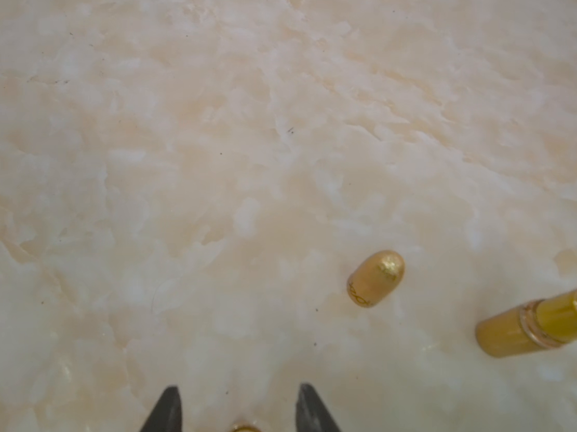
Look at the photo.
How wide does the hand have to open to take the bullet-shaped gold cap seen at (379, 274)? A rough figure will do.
2 centimeters

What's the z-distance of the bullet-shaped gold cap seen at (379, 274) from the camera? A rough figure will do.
16 centimeters

